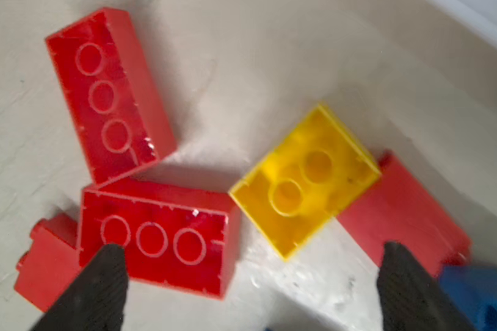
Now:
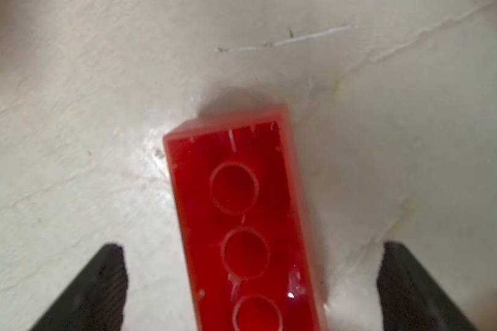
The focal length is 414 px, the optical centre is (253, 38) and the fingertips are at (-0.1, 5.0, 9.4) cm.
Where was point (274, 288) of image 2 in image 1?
[124, 115]
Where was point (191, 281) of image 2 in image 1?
[74, 122]
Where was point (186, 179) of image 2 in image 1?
[61, 59]
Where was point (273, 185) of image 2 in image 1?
[112, 51]
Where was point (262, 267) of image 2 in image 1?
[114, 103]
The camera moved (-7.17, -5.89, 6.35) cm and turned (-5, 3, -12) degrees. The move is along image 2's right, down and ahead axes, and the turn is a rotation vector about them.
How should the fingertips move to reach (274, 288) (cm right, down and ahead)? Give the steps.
Match in image 1: (124, 115)
Lens distortion: small
Without the rotation = (124, 115) rotated by (5, -3, 12) degrees = (92, 49)
Disparity in y = 49 - 288 = -239 px
Pixels from centre = 49 - 38 = 11 px
Depth = (focal length * move down - pixels from centre * move ahead) / disparity = (414 * (-5.89) - 11 * 6.35) / (-239) = (-2438.46 - 69.85) / (-239) = -2508.31 / (-239) = 10.5 cm
Right of the camera: about 0.5 cm
Down from the camera: about 5.9 cm
From the fingertips = (right, down, depth) - fingertips = (0.5, 5.9, 10.5) - (-0.1, 5.0, 9.4) = (0.6, 0.9, 1.1) cm
Between the fingers? maybe
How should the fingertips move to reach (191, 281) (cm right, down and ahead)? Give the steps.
Match in image 1: (74, 122)
Lens distortion: small
Without the rotation = (74, 122) rotated by (5, -3, 12) degrees = (40, 45)
Disparity in y = 45 - 281 = -236 px
Pixels from centre = 45 - 38 = 7 px
Depth = (focal length * move down - pixels from centre * move ahead) / disparity = (414 * (-5.89) - 7 * 6.35) / (-236) = (-2438.46 - 44.45) / (-236) = -2482.91 / (-236) = 10.5 cm
Right of the camera: about -1.6 cm
Down from the camera: about 5.8 cm
From the fingertips = (right, down, depth) - fingertips = (-1.6, 5.8, 10.5) - (-0.1, 5.0, 9.4) = (-1.5, 0.8, 1.1) cm
Between the fingers? maybe
